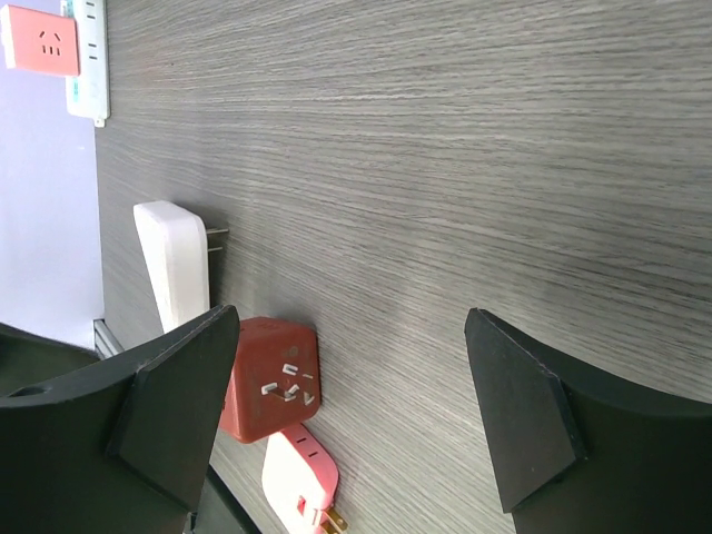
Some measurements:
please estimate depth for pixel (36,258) 24.5 in
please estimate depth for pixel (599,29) 5.4 in
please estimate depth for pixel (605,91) 5.4 in
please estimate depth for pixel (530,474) 3.7 in
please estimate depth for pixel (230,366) 5.7 in
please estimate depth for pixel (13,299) 24.5 in
